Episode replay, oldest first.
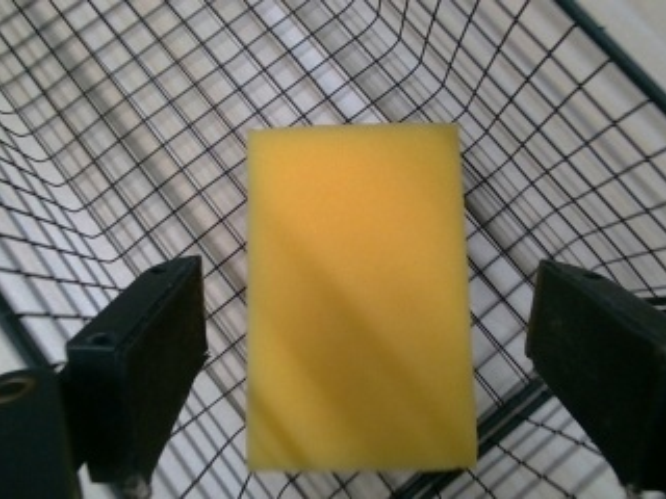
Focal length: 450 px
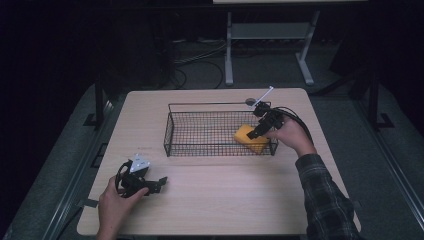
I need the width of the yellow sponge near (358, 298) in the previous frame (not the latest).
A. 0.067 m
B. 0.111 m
A.
